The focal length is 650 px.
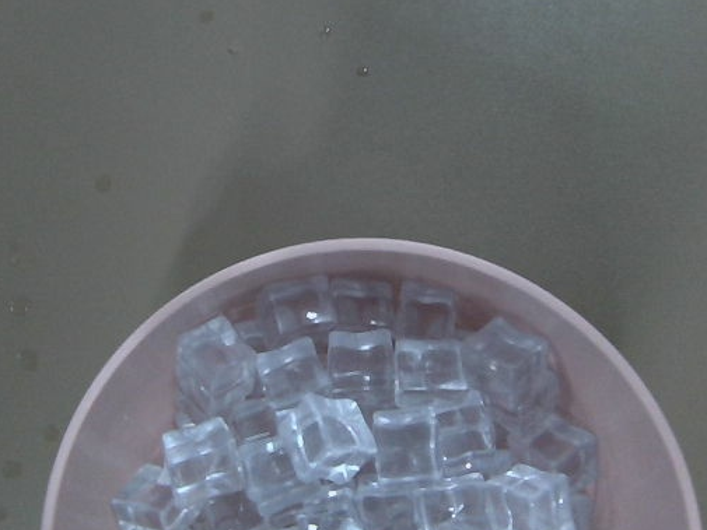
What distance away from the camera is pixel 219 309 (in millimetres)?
227

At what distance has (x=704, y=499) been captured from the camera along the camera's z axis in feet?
0.96

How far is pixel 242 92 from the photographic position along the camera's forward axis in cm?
29.3

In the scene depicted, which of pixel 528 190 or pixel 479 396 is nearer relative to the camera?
pixel 479 396

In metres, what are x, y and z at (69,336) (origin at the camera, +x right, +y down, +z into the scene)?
(-0.132, 0.033, 0.296)

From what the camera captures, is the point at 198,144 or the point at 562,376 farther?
the point at 198,144

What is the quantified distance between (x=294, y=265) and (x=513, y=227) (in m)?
0.12

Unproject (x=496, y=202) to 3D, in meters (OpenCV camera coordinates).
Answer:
(0.064, -0.028, 0.292)

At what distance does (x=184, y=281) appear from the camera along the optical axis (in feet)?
0.97

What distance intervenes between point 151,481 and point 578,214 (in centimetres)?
20.9

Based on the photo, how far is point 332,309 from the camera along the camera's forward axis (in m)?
0.24

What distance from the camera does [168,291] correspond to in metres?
0.29

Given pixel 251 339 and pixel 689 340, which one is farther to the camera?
pixel 689 340

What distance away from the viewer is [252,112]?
29.3 centimetres

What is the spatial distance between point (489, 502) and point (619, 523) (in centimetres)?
4.6

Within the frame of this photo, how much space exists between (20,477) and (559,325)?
0.829 feet

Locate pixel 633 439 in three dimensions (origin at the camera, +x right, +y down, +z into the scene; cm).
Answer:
(9.0, 5.6, 21.2)

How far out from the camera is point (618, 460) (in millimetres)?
228

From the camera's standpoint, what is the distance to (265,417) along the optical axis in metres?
0.23

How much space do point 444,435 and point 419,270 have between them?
0.06 meters

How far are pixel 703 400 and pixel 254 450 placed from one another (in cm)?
20.0
